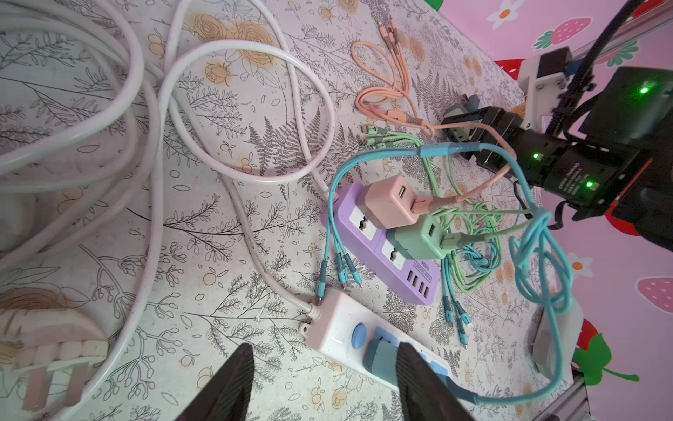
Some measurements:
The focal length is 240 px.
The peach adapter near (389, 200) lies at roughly 203 mm from the camera.
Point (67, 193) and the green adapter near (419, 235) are 259 mm apart.
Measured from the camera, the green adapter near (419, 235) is 216 mm away.
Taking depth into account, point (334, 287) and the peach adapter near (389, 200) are 103 mm apart.
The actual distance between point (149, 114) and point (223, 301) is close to 137 mm.
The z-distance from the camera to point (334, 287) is 246 mm.
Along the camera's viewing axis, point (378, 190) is 213 mm out.
